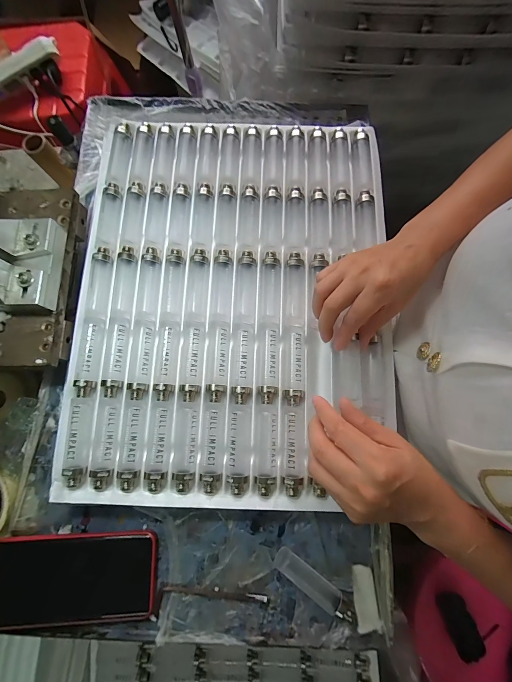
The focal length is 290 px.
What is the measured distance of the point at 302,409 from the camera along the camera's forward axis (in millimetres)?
305

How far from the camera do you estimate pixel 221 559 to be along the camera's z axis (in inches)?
11.84

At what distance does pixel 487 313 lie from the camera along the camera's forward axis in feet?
0.70

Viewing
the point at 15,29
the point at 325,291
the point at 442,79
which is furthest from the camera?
the point at 15,29

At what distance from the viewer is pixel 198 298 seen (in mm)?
328

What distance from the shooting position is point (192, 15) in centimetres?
86.4

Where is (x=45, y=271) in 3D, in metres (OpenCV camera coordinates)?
(-0.205, -0.068, 0.287)

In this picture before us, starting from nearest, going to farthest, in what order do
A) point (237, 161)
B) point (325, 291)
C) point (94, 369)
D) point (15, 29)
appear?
point (325, 291)
point (94, 369)
point (237, 161)
point (15, 29)

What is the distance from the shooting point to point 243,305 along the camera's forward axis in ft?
1.06

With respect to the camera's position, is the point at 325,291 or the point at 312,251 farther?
the point at 312,251

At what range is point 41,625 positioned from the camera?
274 millimetres

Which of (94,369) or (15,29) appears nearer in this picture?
(94,369)

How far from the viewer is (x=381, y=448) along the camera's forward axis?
21.9 cm

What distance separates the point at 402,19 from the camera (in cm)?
39.1

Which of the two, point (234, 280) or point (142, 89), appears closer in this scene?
point (234, 280)

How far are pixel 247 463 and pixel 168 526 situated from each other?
11.1 cm

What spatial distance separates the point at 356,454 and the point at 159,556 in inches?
9.39

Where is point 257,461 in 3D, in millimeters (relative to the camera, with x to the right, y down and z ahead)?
(2, 121, 293)

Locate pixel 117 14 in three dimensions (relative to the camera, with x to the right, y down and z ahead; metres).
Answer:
(-0.395, -0.929, 0.844)

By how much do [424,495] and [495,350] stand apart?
11.8 cm

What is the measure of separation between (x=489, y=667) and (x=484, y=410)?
0.76 m

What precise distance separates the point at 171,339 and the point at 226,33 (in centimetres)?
49.6

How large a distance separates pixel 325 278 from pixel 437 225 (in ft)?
0.38
